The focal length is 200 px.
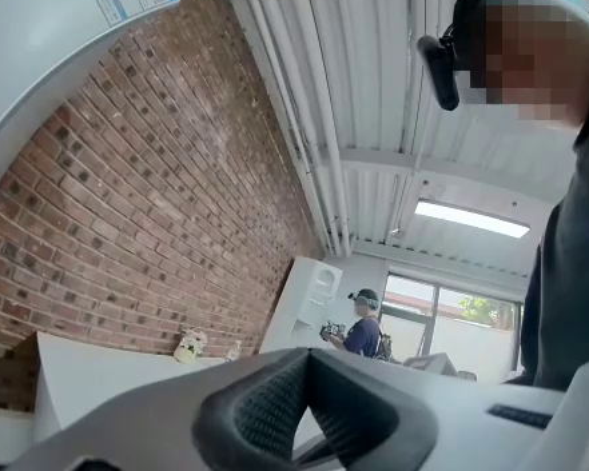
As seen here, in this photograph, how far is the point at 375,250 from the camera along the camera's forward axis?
320.2 centimetres

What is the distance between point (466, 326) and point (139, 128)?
4.375m

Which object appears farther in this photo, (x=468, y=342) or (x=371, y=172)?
(x=468, y=342)

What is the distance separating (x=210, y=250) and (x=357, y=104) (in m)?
1.612

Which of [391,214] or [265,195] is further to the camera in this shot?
[391,214]

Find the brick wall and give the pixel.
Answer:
(120, 224)

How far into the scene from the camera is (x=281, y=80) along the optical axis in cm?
116.1

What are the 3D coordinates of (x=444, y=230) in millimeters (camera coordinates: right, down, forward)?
(2022, -104, 2326)

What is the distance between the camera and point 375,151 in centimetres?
180.2

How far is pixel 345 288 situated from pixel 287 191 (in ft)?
6.319

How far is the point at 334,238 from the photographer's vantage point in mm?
2926

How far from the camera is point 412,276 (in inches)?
121.15

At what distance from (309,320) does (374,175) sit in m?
1.868

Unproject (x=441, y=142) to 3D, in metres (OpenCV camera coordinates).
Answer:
(1.263, -0.847, 1.433)

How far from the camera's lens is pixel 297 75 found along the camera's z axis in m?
1.179

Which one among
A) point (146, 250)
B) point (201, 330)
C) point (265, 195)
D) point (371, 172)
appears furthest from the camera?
point (371, 172)

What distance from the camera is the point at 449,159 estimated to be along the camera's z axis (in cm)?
152.5

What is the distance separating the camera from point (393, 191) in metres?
2.195
